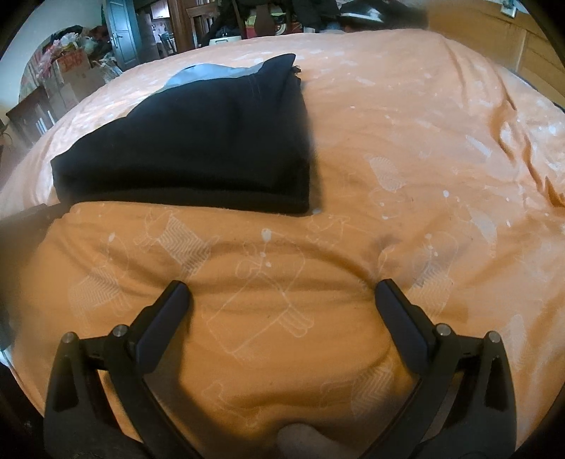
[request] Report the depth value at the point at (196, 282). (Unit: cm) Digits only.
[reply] 10.3
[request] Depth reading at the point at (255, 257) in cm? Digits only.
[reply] 10.9
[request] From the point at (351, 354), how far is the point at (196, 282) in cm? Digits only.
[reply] 8.4
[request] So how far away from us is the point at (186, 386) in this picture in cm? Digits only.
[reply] 7.2
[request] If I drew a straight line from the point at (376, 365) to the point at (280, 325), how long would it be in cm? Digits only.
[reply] 5.0
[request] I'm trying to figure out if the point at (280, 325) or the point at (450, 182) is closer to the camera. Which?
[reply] point at (280, 325)
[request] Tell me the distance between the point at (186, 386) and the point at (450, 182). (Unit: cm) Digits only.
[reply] 21.9
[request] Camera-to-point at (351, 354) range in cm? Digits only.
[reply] 7.9
